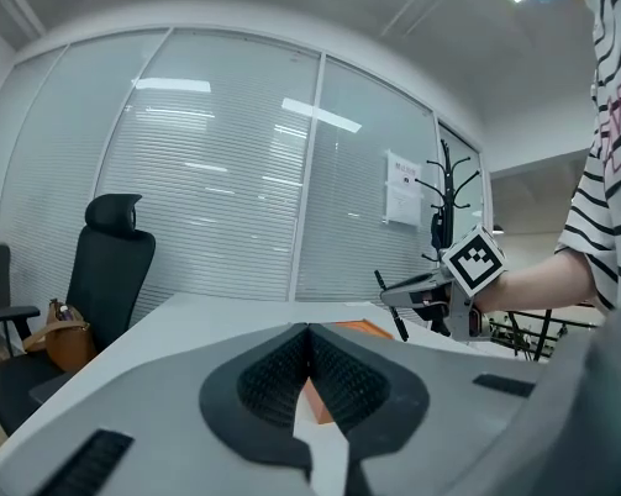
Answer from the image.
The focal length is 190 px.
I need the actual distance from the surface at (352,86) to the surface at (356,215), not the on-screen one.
36.8 inches
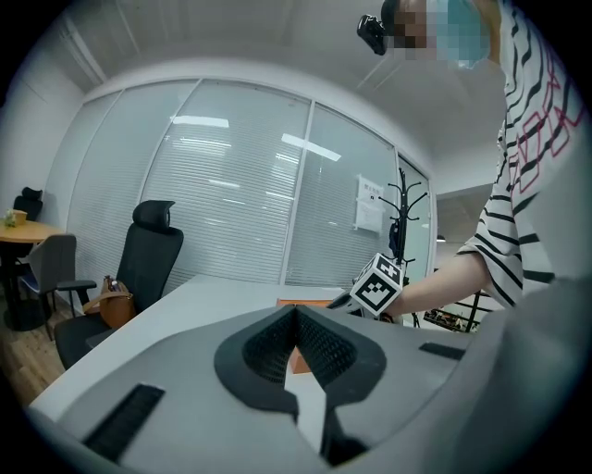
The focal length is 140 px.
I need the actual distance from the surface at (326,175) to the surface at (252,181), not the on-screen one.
22.9 inches
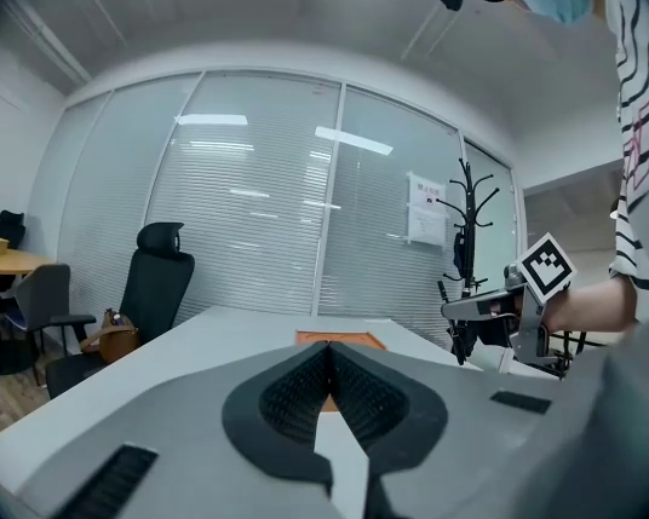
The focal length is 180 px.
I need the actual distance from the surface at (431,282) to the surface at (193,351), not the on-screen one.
52.0 inches
